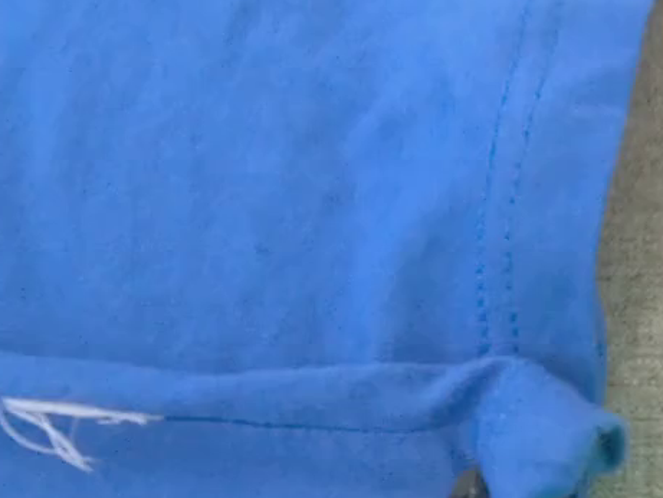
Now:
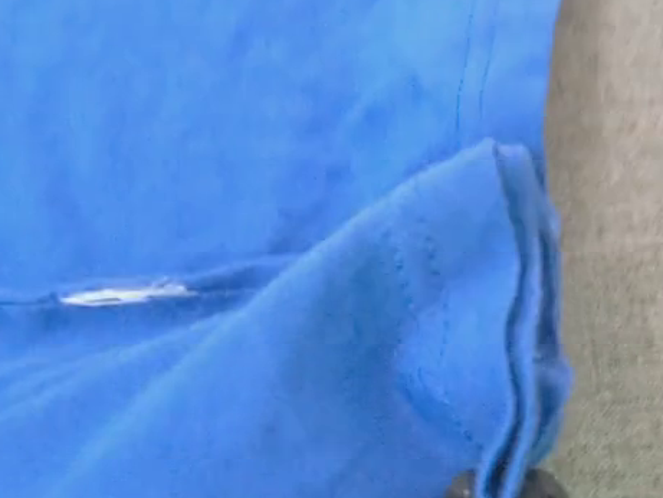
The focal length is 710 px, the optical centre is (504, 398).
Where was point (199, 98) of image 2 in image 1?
[185, 85]
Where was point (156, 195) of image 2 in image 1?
[116, 206]
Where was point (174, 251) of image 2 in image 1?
[127, 281]
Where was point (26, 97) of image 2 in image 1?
out of view
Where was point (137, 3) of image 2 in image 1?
out of view
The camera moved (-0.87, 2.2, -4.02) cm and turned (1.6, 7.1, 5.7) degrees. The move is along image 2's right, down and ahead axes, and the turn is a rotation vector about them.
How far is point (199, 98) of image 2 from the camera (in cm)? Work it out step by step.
Match in image 1: (185, 85)
Lens distortion: small
Without the rotation = (185, 85) rotated by (-1.6, -7.1, -5.7) degrees = (46, 127)
Parallax in x = 46 - 199 = -153 px
Pixels from centre = 46 - 504 = -458 px
Depth = (focal length · move right - pixels from centre · move ahead) / parallax = (710 · (-0.87) - (-458) · (-4.02)) / (-153) = (-617.7 - 1841.16) / (-153) = -2458.86 / (-153) = 16.1 cm
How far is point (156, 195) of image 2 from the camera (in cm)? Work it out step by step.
Match in image 1: (116, 206)
Lens distortion: small
Without the rotation = (116, 206) rotated by (-1.6, -7.1, -5.7) degrees = (-22, 259)
Parallax in x = -22 - 156 = -178 px
Pixels from centre = -22 - 504 = -526 px
Depth = (focal length · move right - pixels from centre · move ahead) / parallax = (710 · (-0.87) - (-526) · (-4.02)) / (-178) = (-617.7 - 2114.52) / (-178) = -2732.22 / (-178) = 15.3 cm
